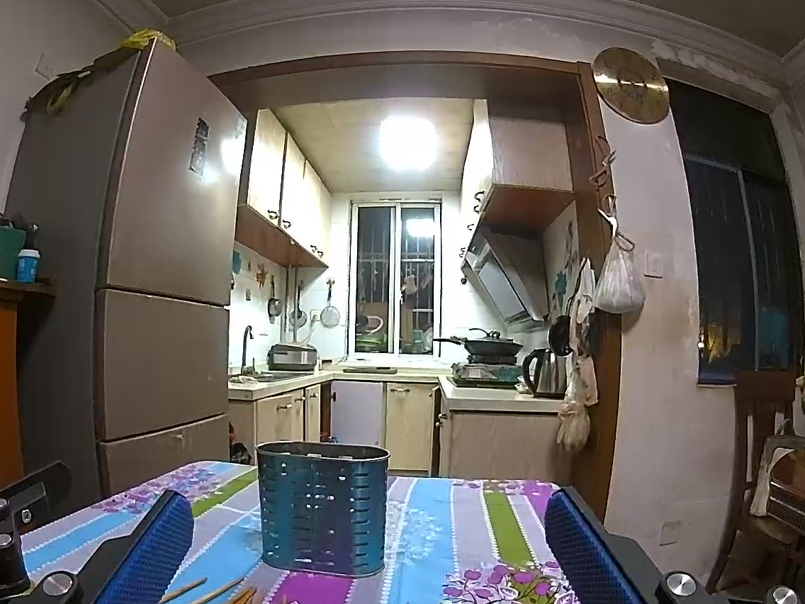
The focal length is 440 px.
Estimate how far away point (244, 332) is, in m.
2.754
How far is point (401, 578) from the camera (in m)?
0.445
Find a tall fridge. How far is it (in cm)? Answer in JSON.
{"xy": [125, 180], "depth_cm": 84.9}
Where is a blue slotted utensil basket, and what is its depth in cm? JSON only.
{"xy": [322, 493], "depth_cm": 45.0}
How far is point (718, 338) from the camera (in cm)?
129.1
